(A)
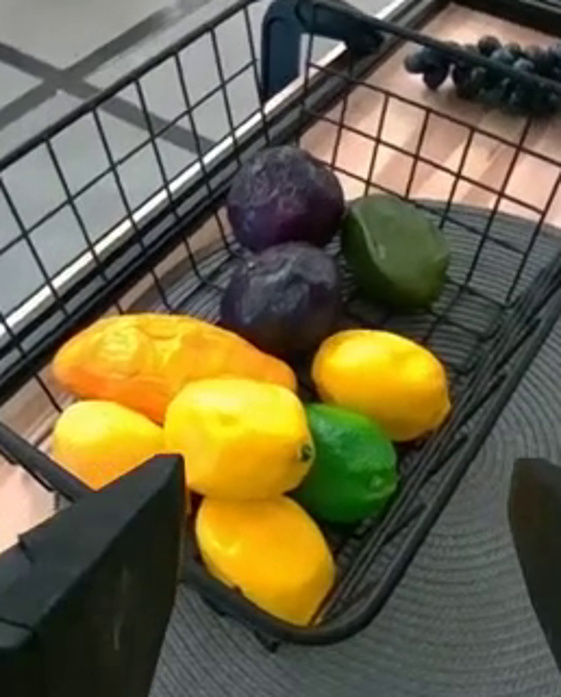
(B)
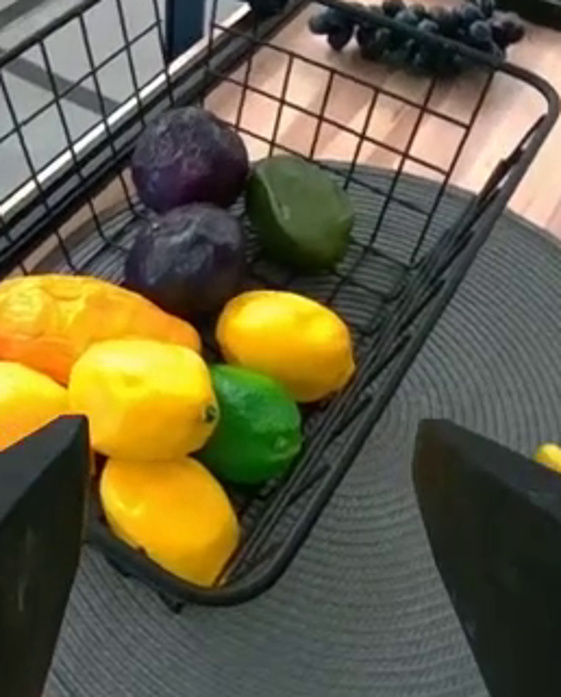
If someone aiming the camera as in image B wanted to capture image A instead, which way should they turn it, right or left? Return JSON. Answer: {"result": "left"}
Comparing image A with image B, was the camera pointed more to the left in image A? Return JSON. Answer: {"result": "yes"}
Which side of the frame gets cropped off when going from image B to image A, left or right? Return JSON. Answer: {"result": "right"}
